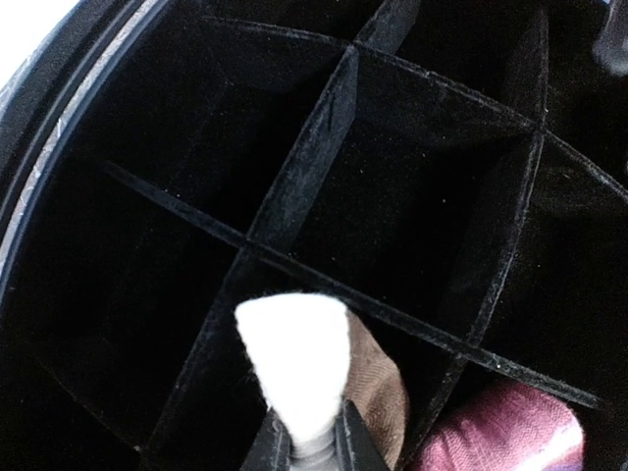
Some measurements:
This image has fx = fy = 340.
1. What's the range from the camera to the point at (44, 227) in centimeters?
approximately 10.9 centimetres
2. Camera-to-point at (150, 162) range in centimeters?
approximately 15.1 centimetres
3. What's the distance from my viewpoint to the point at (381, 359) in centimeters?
approximately 10.0 centimetres
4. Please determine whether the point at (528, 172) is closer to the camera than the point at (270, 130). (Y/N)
Y
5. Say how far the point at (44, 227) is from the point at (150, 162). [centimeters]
approximately 6.1 centimetres
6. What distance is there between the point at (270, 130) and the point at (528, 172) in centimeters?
approximately 12.3 centimetres
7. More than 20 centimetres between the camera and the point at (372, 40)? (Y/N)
N
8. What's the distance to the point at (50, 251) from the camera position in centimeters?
approximately 11.6 centimetres
